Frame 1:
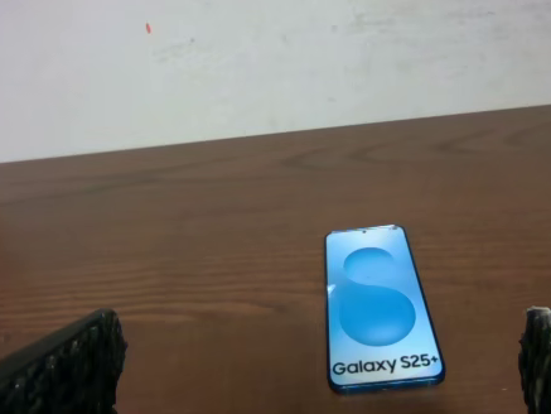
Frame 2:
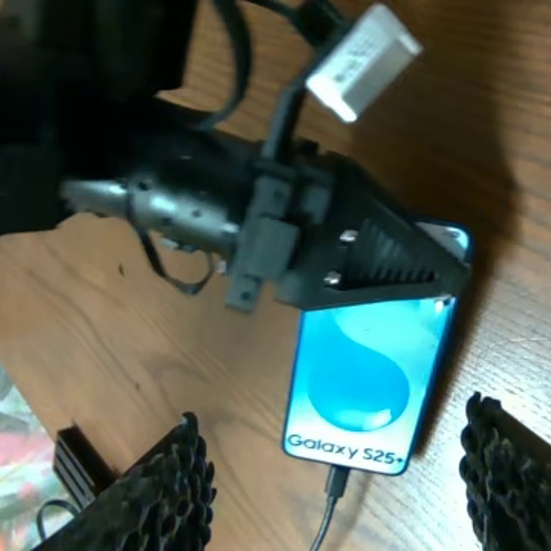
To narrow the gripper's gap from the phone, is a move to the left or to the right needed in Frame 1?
right
